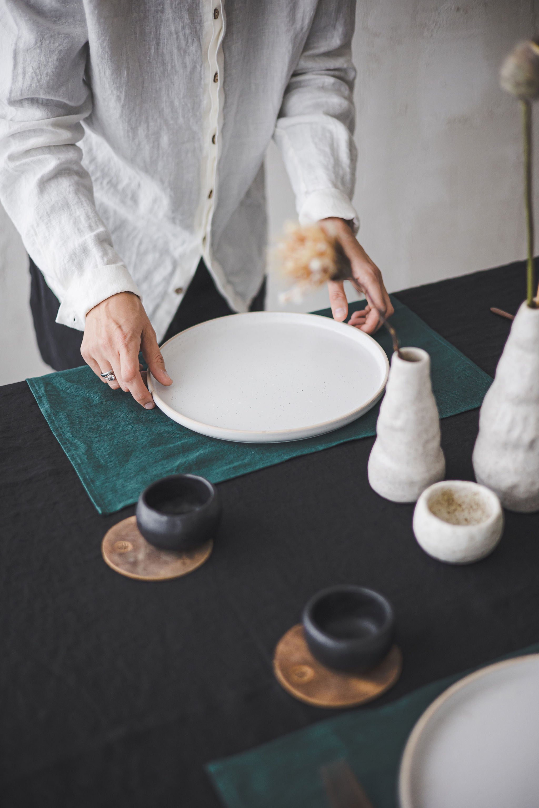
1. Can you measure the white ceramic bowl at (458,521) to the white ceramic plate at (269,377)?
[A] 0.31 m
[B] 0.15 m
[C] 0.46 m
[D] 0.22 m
A
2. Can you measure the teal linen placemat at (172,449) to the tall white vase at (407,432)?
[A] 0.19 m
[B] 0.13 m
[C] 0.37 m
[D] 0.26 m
D
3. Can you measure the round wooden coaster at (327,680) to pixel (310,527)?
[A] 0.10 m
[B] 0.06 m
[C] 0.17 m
C
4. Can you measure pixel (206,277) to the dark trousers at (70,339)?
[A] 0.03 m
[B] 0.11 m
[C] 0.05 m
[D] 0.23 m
D
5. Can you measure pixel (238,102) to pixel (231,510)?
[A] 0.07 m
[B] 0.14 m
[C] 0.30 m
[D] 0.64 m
D
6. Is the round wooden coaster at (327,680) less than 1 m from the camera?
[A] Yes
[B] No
A
